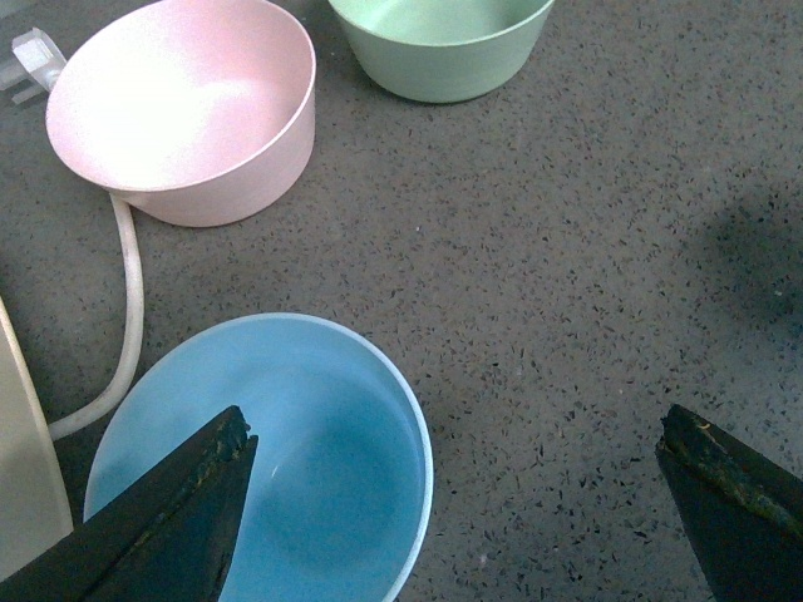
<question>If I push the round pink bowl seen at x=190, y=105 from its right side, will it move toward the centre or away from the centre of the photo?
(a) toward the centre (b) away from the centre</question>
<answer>b</answer>
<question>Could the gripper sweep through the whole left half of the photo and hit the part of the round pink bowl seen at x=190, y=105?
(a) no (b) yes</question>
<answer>b</answer>
